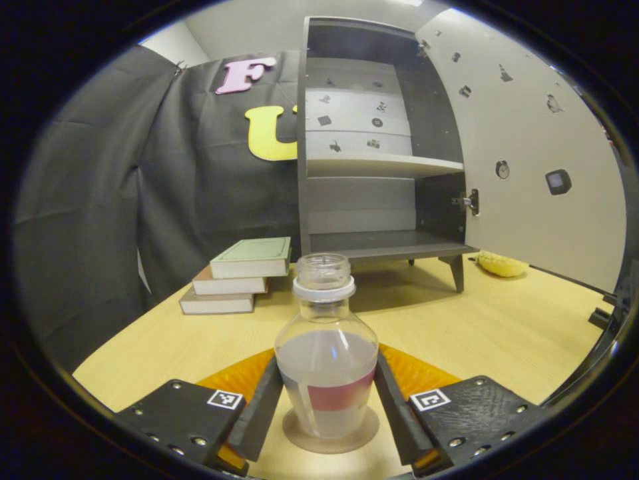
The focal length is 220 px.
[request] farther from camera: the cabinet seen at (370, 134) than the bottle seen at (327, 354)? (Y/N)
[reply] Y
[request] farther from camera: the spot at (189, 140) than the spot at (395, 233)? (Y/N)
[reply] Y
[request] what's the gap in depth from the spot at (321, 245) to the spot at (199, 227)
Reply in plain English.
[reply] by 28.3 cm
[request] What is the depth value of the spot at (166, 227)? Reply in plain English.
[reply] It's roughly 74.0 cm from the lens.
[request] Tell me the distance between the camera and the spot at (238, 99). Reply in plain English.
[reply] 73.2 cm.
[request] What distance separates the spot at (440, 139) from the camera? Reply in plain English.
[reply] 45.9 cm or so.
